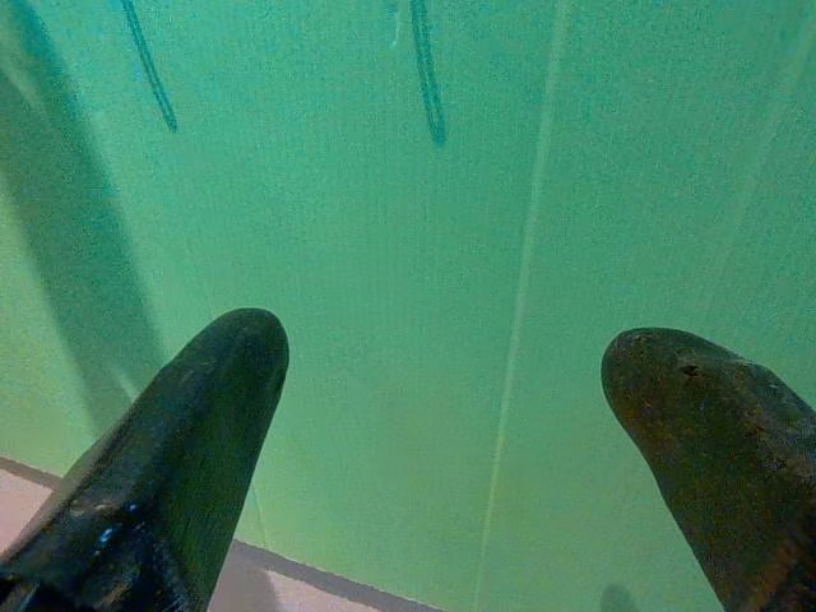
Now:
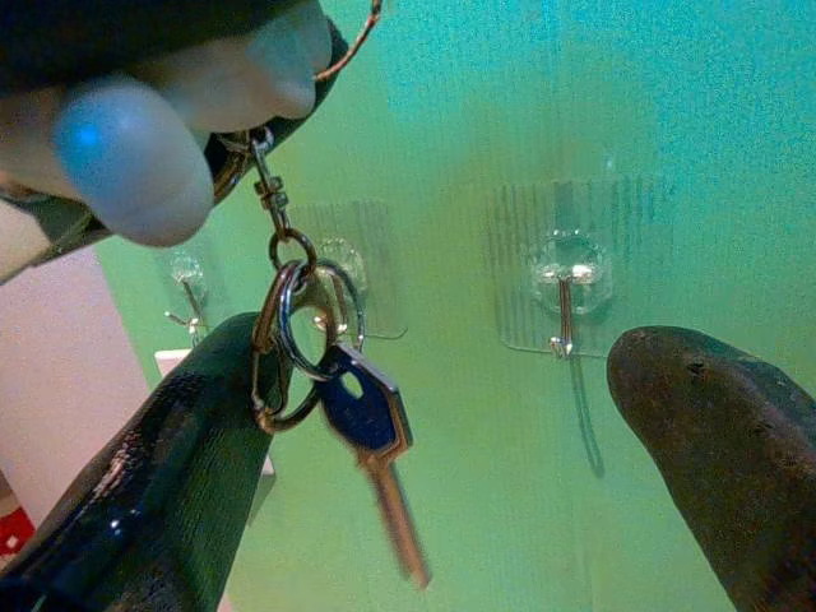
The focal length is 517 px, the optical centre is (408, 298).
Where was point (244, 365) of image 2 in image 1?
on the gripper
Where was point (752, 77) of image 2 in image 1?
out of view
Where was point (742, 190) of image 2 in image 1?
out of view
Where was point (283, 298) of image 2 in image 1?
moved
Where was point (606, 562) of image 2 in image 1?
[190, 204]
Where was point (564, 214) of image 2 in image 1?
out of view
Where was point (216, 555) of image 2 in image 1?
on the gripper
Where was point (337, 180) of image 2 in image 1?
out of view
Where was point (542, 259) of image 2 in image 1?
out of view
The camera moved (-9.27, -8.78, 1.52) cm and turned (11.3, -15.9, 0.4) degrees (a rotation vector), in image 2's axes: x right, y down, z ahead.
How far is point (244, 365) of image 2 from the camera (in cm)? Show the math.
Same point in image 1: it moves with the camera, so can't triangulate
Depth by eye ≈ 7.6 cm
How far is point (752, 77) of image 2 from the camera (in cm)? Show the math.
Same point in image 1: out of view, so can't triangulate
Depth by eye ≈ 11.6 cm
